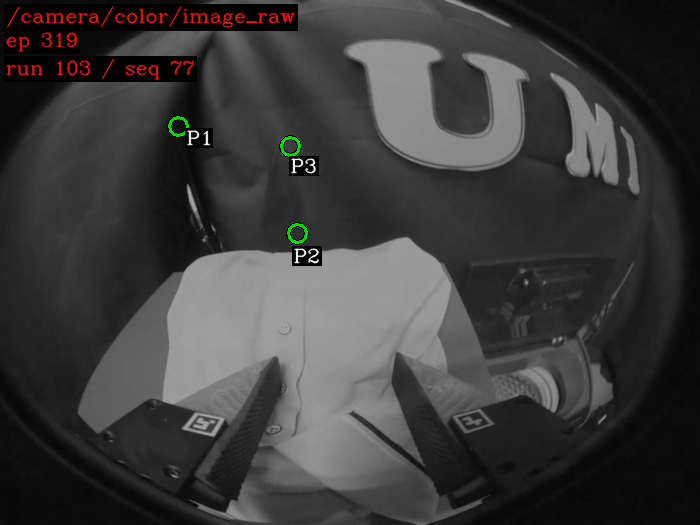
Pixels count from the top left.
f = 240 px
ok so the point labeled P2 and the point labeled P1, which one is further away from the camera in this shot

the point labeled P2

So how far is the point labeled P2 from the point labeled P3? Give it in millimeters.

196 millimetres

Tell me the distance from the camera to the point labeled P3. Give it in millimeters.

355 millimetres

